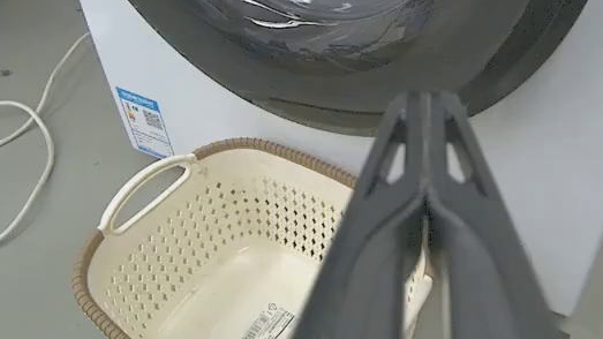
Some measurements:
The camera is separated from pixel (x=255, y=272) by 72 centimetres.
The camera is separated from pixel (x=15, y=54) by 112 centimetres.
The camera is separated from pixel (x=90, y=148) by 91 centimetres.
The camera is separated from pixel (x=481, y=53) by 38 centimetres.
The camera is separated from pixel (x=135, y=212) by 79 centimetres.
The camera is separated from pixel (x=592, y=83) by 39 centimetres.
